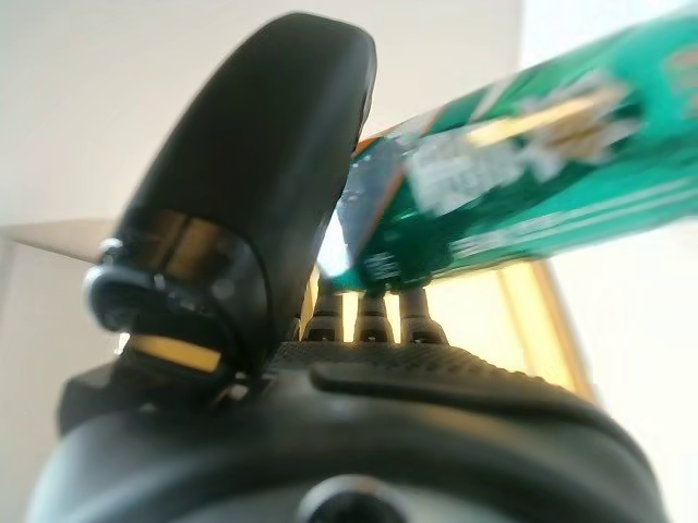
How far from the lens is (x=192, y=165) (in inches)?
2.16

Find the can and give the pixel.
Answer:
(522, 185)

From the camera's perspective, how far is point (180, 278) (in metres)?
0.048

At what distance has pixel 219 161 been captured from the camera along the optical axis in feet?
0.181

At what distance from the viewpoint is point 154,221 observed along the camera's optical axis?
5.2 centimetres

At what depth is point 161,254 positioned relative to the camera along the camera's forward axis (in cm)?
5.0

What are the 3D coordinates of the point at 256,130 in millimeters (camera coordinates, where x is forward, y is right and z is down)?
(58, -12, -23)

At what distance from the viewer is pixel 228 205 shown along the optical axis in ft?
0.172

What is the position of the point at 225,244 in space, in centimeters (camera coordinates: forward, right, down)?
(5.1, -1.5, -0.2)

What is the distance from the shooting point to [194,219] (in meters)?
0.052

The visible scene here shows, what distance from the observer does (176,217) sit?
52 millimetres
